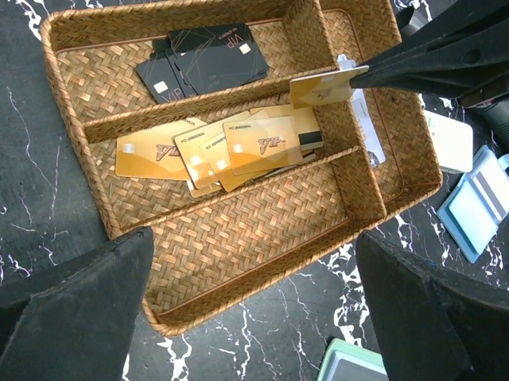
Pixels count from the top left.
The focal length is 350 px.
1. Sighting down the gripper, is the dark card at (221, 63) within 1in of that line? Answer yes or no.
no
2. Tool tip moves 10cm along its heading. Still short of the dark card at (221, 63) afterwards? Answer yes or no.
yes
